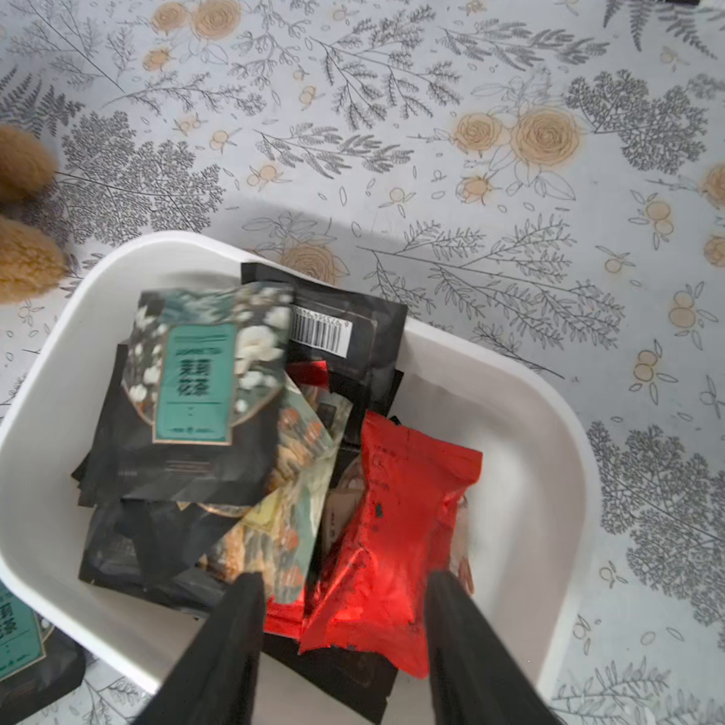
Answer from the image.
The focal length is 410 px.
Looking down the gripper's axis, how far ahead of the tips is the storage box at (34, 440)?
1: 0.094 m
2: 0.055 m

1

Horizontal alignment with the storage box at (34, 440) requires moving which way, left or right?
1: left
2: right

1

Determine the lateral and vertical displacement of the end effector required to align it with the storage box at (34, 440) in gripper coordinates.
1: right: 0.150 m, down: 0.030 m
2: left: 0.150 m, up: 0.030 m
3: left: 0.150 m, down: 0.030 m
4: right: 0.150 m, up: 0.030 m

3

